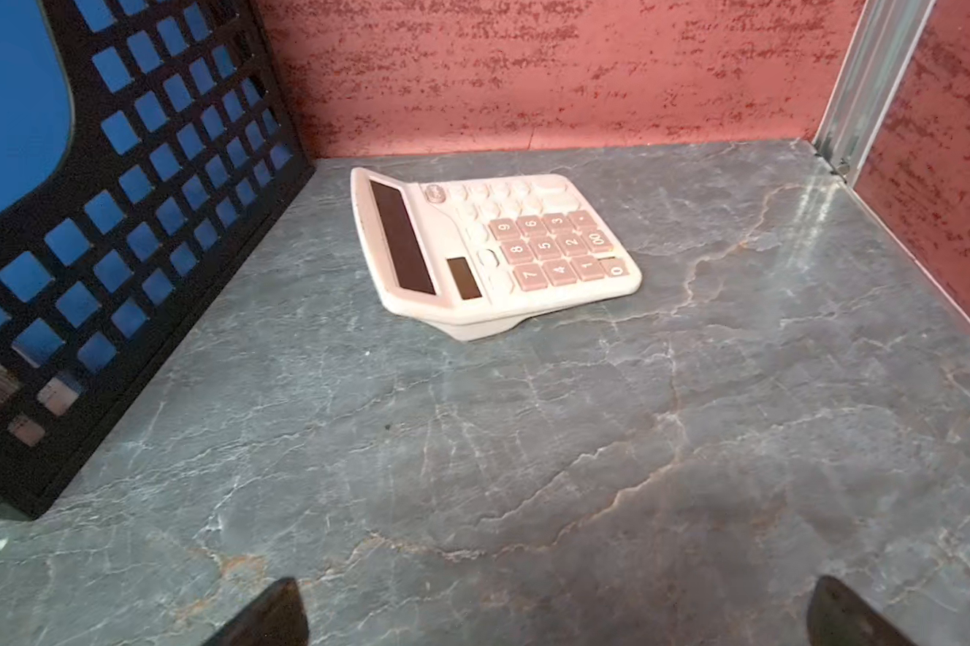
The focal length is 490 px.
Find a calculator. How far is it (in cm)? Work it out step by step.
Position in the image: (487, 252)
Opposite edges: (363, 252), (633, 261)
Apparent size = sqrt((633 - 363)^2 + (261 - 252)^2) = 270 px
Real size ≈ 14.9 cm
Distance from the camera = focal length * real size / apparent size = 490 * 14.9 / 270 = 27.0 cm
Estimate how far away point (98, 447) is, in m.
0.22
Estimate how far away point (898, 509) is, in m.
0.20
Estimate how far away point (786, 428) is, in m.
0.23
